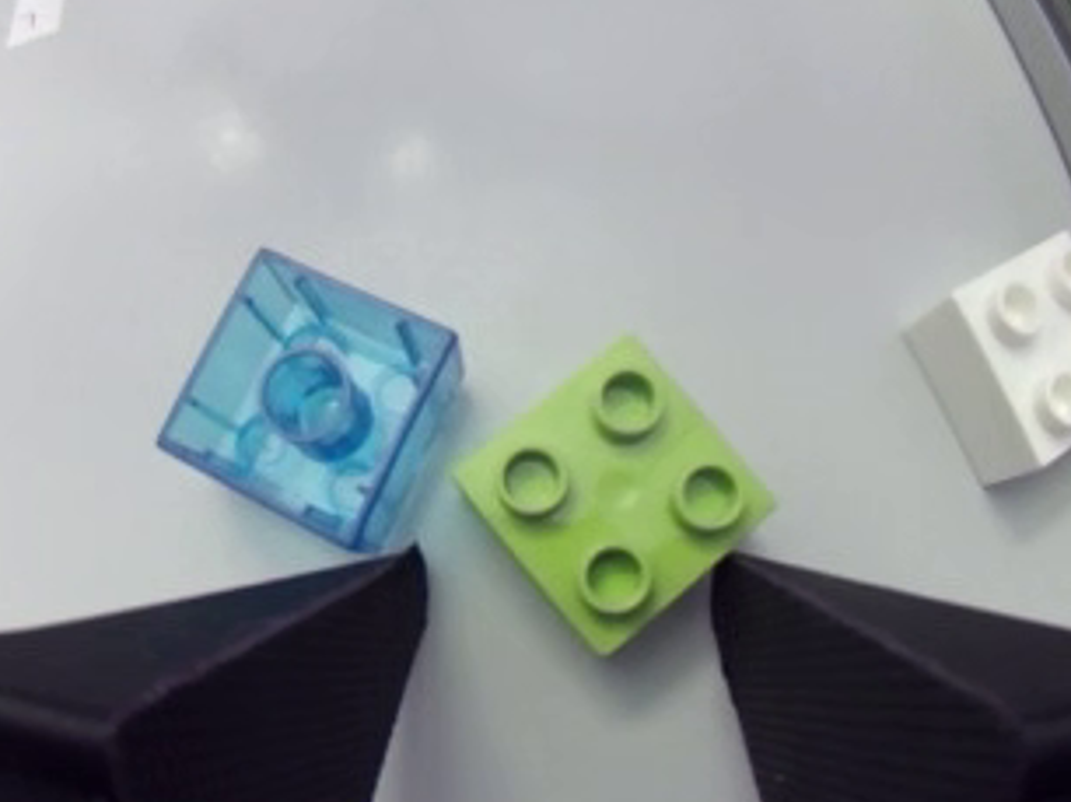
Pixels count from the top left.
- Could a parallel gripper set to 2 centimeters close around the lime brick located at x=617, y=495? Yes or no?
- No.
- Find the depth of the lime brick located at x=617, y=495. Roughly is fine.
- 10 centimeters.
